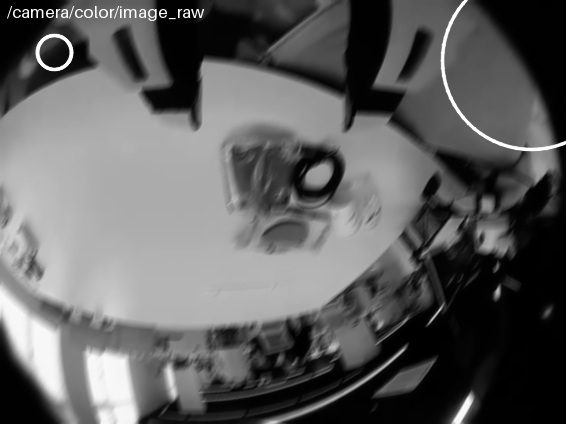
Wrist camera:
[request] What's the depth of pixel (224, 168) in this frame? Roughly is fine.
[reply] Approximately 26 centimetres.
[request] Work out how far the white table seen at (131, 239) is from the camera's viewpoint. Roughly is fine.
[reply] Approximately 30 centimetres.
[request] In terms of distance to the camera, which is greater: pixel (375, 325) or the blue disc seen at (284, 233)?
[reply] Pixel (375, 325).
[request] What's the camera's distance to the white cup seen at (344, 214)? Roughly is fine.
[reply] Approximately 34 centimetres.
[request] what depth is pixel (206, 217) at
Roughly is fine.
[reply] Approximately 32 centimetres.
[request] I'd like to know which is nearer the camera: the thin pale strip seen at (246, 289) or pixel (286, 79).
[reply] Pixel (286, 79).
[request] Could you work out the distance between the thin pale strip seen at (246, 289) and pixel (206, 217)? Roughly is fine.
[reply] Approximately 37 centimetres.
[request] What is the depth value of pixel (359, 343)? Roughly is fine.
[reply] Approximately 409 centimetres.
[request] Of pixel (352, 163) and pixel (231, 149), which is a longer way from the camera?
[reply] Pixel (352, 163).
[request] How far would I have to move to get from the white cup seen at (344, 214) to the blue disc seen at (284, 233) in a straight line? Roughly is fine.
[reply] Approximately 13 centimetres.
